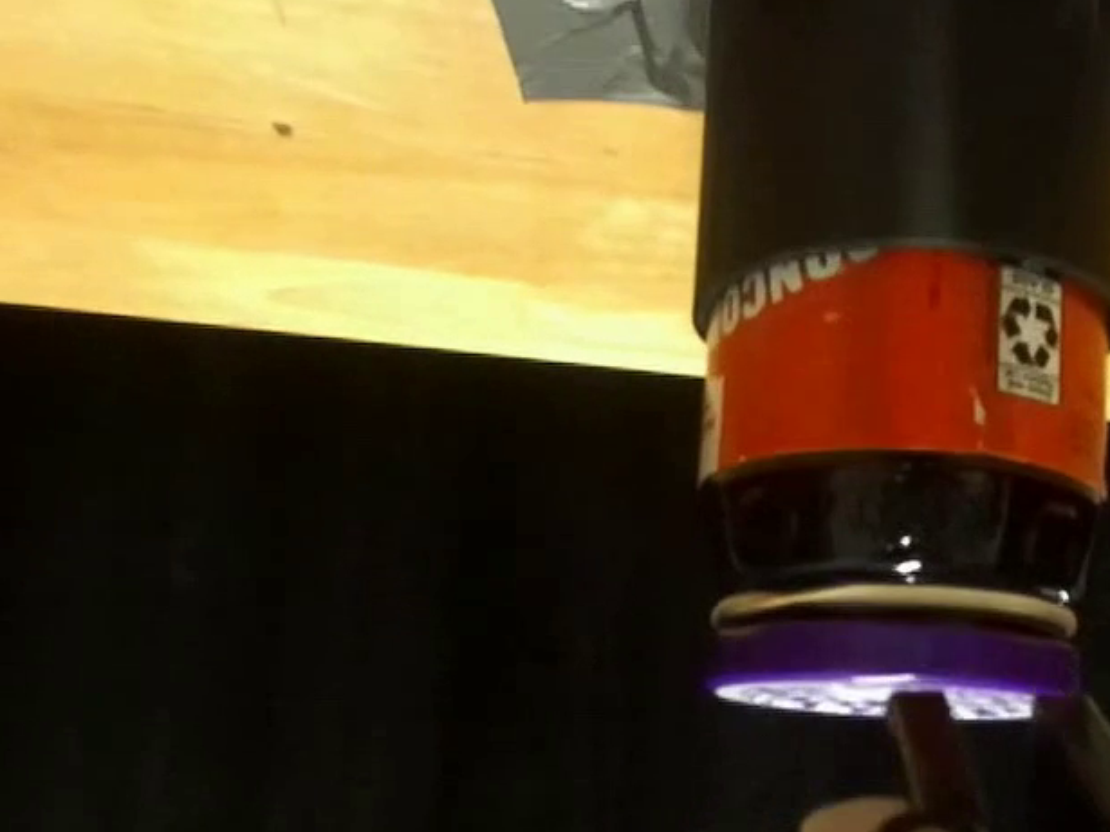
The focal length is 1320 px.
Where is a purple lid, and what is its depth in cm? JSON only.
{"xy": [814, 666], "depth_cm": 20.2}
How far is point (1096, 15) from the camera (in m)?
0.227
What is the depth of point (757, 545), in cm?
21.2
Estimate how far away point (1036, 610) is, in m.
0.213
